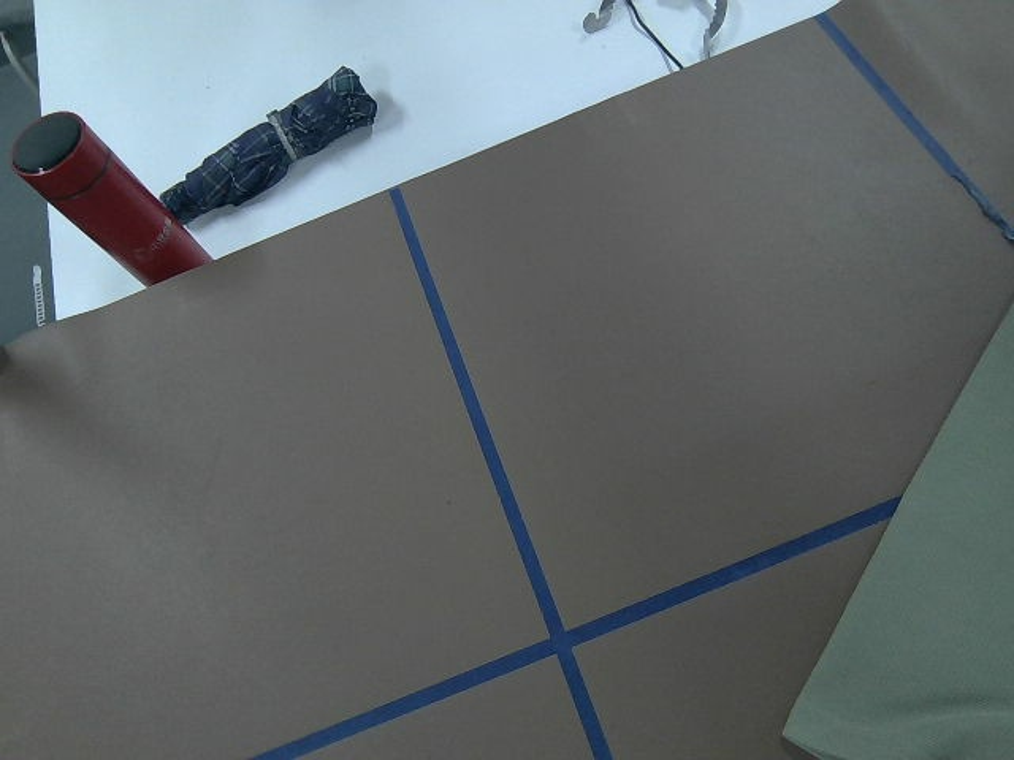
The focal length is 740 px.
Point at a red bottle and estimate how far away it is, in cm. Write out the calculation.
Location: (60, 157)
Edges: (83, 229), (134, 177)
Size in pixels = sqrt((134 - 83)^2 + (229 - 177)^2) = 73 px
Actual size ≈ 5.9 cm
Distance = focal length * actual size / size in pixels = 740 * 5.9 / 73 = 59.8 cm
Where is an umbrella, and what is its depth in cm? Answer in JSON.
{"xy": [241, 170], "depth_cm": 76.8}
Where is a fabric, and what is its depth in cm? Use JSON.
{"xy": [913, 676], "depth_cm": 42.6}
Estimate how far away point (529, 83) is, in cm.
80.1
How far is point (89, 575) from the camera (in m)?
0.54
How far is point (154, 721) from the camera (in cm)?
48.8
